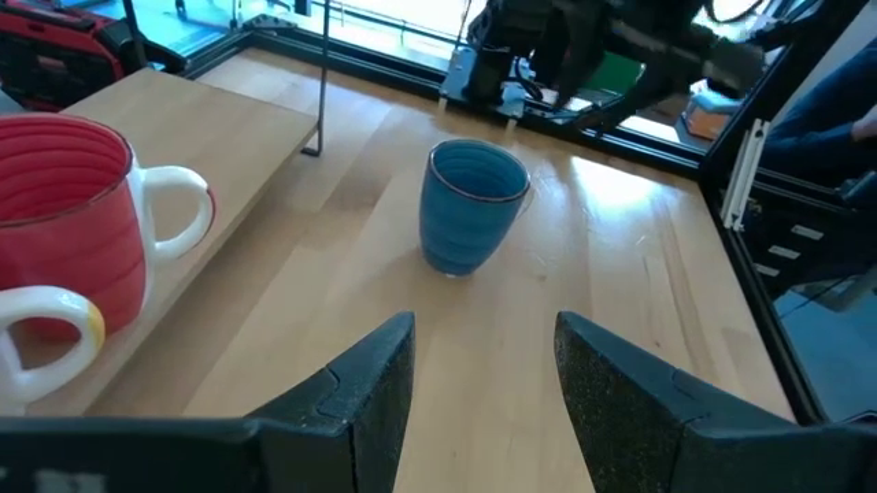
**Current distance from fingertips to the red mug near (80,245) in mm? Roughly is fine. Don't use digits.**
one hundred ninety-nine millimetres

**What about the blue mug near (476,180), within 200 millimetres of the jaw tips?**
no

